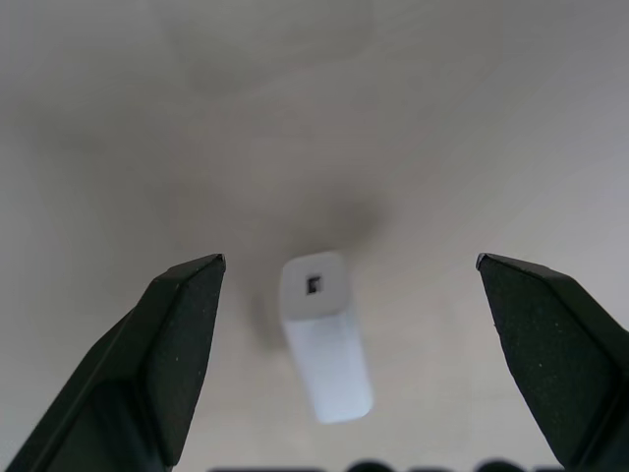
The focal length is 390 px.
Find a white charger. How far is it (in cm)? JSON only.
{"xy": [324, 338], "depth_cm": 11.7}
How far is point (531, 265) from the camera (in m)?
0.09
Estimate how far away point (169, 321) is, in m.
0.07
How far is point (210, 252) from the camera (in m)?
0.13
